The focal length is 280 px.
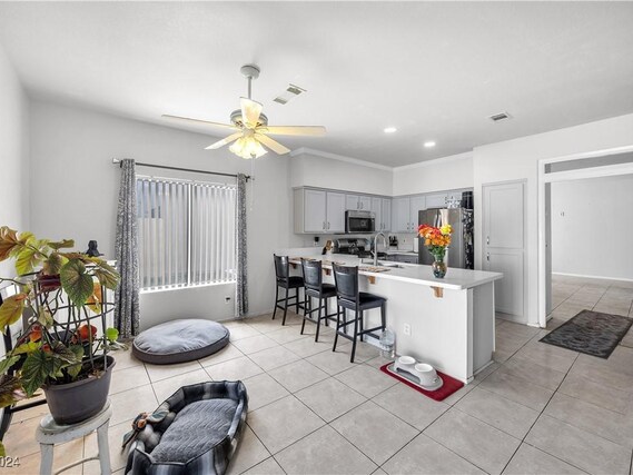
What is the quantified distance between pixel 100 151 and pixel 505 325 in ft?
19.5

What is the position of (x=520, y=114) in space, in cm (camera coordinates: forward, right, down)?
(344, 244, -148)

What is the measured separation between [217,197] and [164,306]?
1.74 meters

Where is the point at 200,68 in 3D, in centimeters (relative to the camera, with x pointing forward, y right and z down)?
(246, -101, -148)

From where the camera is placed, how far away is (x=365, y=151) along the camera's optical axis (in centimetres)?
517

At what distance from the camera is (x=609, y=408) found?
2.26 meters

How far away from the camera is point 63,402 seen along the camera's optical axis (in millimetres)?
1229

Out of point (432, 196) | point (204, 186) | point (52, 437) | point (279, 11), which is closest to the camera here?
point (52, 437)

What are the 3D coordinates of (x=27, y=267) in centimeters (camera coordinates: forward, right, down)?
(123, -128, 13)

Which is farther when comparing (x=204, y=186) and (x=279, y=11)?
(x=204, y=186)

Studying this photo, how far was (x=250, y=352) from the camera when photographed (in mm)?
3288

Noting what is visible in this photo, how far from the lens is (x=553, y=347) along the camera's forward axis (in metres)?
3.41

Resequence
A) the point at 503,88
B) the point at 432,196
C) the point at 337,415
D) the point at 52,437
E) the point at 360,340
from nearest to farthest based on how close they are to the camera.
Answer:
the point at 52,437 → the point at 337,415 → the point at 503,88 → the point at 360,340 → the point at 432,196

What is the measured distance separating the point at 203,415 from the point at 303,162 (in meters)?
3.88

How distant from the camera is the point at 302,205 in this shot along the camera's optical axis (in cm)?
498

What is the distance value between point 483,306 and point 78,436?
322cm

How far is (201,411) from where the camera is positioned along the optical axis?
2138 mm

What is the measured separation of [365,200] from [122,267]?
442 centimetres

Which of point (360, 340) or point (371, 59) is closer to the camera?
point (371, 59)

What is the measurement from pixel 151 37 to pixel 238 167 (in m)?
2.43

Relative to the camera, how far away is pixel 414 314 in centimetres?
302

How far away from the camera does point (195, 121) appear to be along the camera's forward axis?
2.43m

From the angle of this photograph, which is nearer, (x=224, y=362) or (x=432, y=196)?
(x=224, y=362)
